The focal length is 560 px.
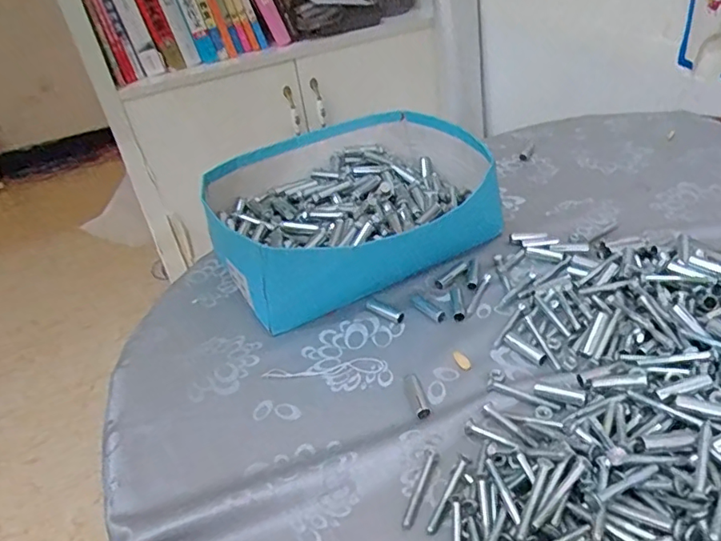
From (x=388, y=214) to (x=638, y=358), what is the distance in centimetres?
27.2

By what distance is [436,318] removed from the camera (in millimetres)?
517

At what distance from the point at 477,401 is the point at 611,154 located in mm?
453

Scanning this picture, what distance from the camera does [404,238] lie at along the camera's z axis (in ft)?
1.645

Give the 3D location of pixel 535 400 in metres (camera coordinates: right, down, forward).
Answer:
(0.135, 0.100, 0.421)

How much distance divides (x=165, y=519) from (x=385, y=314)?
0.806ft

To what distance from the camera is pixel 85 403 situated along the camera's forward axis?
148.4cm

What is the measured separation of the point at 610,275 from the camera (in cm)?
50.8

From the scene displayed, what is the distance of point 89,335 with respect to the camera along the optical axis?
1702 mm

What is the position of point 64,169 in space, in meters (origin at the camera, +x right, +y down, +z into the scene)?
(-1.334, -0.458, 2.576)

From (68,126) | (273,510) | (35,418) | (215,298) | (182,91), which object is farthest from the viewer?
(68,126)

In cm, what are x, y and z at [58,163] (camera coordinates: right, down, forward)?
(-135.8, -48.3, 257.5)

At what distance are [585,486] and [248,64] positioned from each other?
1.050 meters

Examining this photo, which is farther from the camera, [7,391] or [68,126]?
[68,126]

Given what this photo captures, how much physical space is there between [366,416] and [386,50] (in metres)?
1.054

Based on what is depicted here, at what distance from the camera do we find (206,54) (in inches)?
48.55

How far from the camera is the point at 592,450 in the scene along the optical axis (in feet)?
1.164

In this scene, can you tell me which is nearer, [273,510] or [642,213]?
[273,510]

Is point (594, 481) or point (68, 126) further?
point (68, 126)

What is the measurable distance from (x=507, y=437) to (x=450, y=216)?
0.210 metres

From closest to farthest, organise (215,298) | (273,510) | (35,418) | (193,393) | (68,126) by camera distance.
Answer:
(273,510), (193,393), (215,298), (35,418), (68,126)

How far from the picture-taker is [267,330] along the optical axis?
0.529 m

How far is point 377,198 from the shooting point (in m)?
0.605
